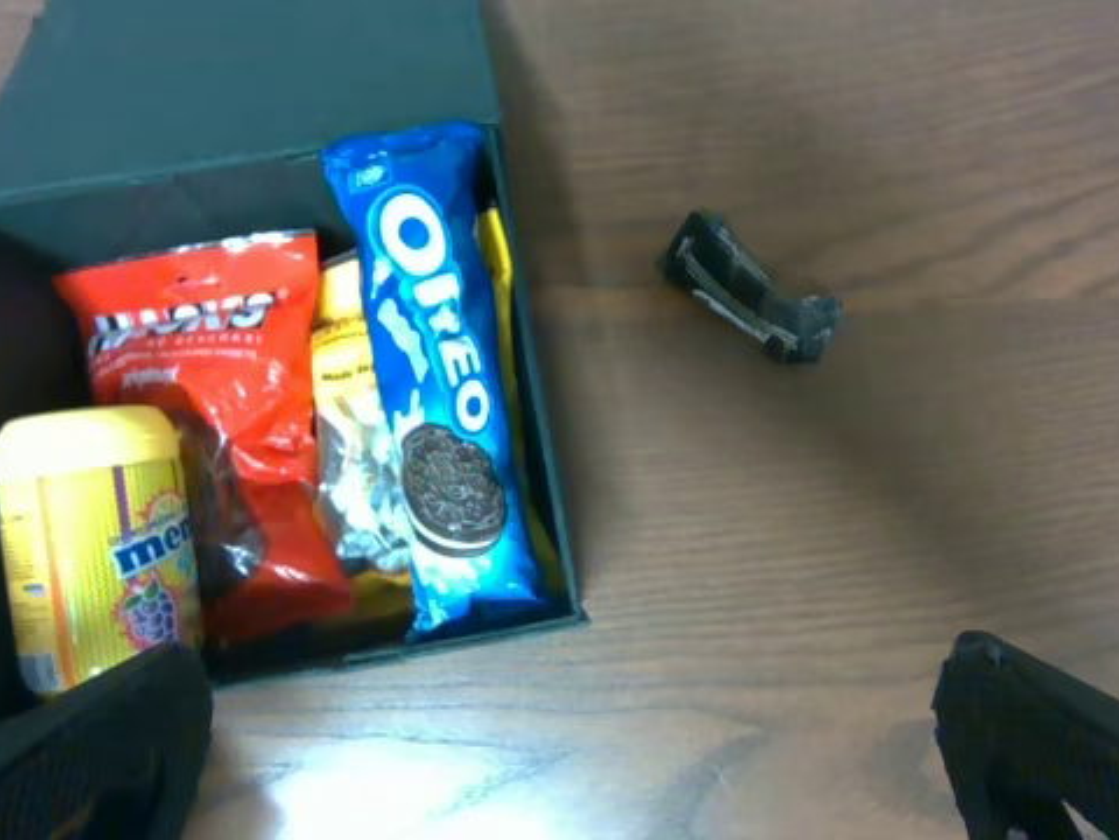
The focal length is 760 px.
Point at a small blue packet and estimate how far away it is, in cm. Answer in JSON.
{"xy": [399, 173], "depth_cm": 26.0}
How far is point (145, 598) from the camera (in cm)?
24.6
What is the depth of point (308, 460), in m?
0.297
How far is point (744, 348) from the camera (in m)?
0.345
